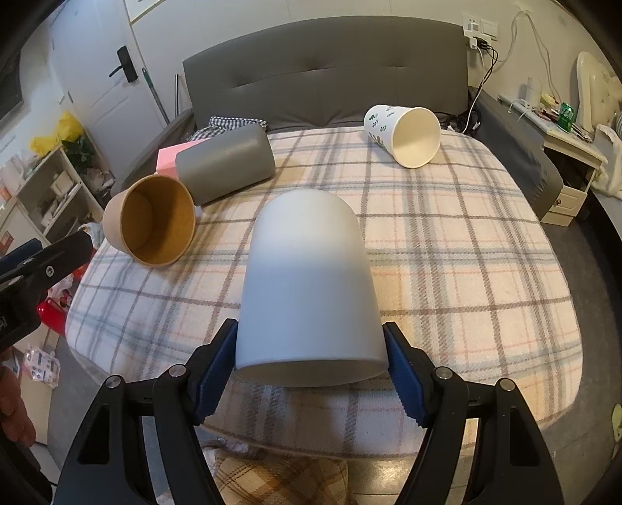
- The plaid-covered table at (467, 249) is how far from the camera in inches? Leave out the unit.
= 6.5
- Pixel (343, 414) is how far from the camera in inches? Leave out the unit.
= 4.5
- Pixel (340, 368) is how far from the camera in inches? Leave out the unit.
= 3.4
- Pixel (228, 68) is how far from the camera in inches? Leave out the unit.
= 27.0
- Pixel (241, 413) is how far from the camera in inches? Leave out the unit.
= 4.8
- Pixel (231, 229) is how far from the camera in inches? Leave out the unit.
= 8.9
